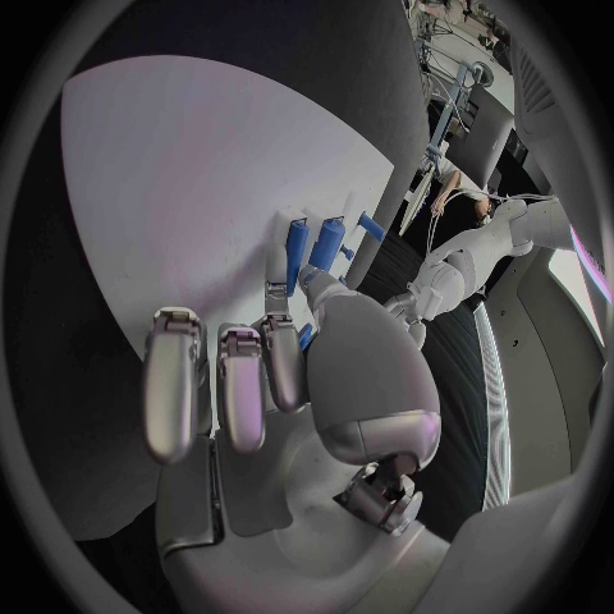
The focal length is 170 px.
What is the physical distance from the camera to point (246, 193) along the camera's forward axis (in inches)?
3.50

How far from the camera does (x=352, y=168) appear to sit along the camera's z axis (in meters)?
0.16

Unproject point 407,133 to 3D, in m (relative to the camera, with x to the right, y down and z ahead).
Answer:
(0.203, -0.266, 0.230)

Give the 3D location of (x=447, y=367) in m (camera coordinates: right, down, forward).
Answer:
(1.302, 0.446, 1.182)

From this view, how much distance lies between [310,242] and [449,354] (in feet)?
6.15

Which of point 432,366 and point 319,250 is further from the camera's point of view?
point 432,366

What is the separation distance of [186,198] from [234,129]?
0.116 feet

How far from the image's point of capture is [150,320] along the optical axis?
0.08m

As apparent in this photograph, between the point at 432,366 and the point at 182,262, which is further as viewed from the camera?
the point at 432,366

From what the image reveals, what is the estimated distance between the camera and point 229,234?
96 millimetres

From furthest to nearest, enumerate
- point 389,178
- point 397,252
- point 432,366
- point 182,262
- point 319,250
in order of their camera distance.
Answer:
point 397,252, point 432,366, point 389,178, point 319,250, point 182,262

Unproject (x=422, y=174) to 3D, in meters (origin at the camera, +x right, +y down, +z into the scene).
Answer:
(1.125, -0.983, 1.190)

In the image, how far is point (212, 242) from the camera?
0.09 metres

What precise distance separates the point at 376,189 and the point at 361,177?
89 mm

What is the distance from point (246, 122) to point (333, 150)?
8.6 cm

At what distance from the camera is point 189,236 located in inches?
2.97

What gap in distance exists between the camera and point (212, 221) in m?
0.08

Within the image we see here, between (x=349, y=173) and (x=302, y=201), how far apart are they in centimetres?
7.6

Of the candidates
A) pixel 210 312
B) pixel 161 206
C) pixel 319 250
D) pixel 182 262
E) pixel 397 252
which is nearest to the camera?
pixel 161 206

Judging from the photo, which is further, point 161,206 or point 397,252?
point 397,252

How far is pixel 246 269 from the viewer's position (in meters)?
0.13

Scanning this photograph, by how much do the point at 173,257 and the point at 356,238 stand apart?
28.8 centimetres

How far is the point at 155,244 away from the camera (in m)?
0.06
